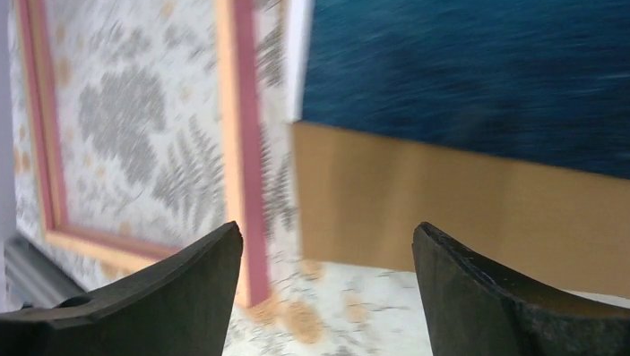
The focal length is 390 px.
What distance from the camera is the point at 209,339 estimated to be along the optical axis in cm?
11.0

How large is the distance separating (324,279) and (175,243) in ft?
0.498

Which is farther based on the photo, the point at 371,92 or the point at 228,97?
the point at 228,97

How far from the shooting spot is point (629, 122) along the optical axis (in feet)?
0.444

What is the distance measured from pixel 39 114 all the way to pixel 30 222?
0.541 feet

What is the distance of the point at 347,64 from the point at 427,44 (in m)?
0.043

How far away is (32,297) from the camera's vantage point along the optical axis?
0.545 meters

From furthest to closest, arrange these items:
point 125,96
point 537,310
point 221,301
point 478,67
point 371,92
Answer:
point 125,96 → point 371,92 → point 478,67 → point 221,301 → point 537,310

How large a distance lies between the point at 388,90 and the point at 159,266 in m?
0.134

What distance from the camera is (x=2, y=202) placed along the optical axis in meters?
0.580

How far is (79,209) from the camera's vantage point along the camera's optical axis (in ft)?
1.401

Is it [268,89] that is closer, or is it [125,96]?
[268,89]

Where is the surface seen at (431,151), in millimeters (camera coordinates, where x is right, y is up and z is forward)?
(55, 12, 182)

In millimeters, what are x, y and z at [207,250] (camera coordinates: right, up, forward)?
(-31, -21, 111)

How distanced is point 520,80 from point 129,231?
34.5 centimetres

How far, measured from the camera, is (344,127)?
20.7cm

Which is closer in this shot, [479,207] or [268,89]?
[479,207]

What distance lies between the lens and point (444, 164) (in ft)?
0.586

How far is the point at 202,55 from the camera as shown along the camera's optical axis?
0.278m

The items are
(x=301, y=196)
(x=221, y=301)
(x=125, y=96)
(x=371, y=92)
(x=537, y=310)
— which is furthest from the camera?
(x=125, y=96)

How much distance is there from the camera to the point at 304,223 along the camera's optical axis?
0.235 metres

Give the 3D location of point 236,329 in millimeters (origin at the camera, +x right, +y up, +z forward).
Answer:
(-58, -113, 288)
